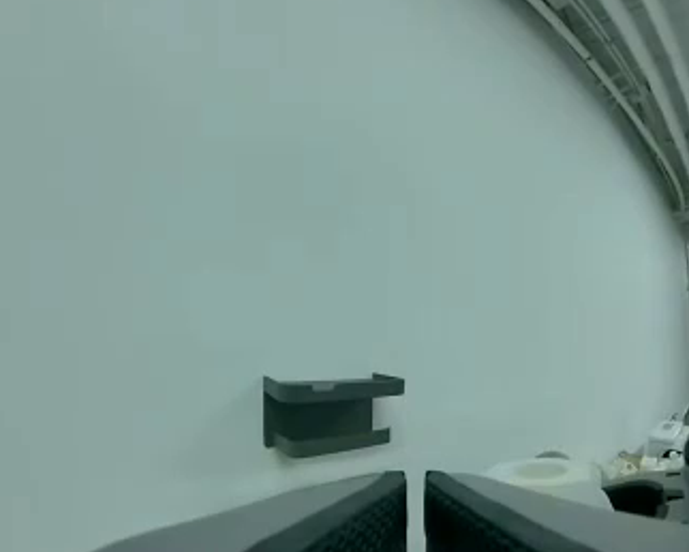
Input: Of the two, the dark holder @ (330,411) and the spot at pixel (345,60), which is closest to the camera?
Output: The dark holder @ (330,411).
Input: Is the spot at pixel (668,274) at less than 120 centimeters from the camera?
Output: No.
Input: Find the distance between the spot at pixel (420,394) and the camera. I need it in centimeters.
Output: Roughly 54.0 centimeters.
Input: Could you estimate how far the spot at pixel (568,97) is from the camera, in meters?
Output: Roughly 1.134 meters.
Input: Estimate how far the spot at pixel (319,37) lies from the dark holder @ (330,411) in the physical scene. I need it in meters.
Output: Roughly 0.657 meters.
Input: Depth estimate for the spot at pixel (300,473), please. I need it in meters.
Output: Roughly 0.424 meters.
